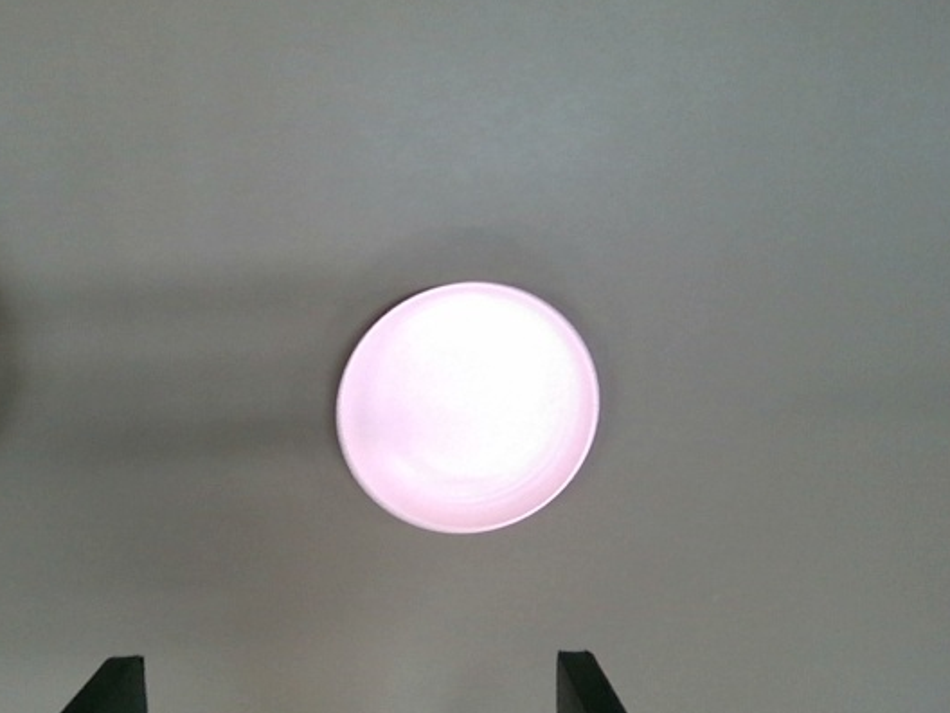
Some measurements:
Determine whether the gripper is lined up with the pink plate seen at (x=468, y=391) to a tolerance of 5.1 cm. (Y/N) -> N.
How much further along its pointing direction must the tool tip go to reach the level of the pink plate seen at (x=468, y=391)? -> 0.381 m.
